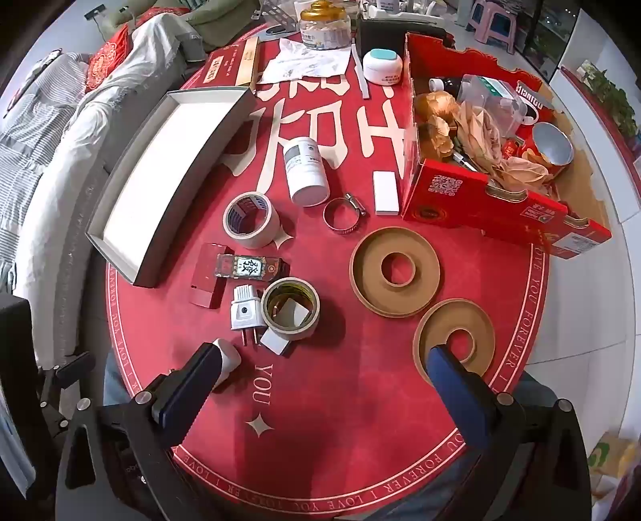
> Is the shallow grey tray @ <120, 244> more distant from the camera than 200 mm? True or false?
true
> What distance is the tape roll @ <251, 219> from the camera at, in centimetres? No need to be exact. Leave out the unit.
25
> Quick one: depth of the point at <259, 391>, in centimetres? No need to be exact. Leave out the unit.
21
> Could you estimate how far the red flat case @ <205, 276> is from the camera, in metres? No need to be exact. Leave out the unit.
0.23
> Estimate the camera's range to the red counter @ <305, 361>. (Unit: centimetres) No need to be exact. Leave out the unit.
21
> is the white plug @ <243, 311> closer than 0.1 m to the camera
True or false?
false
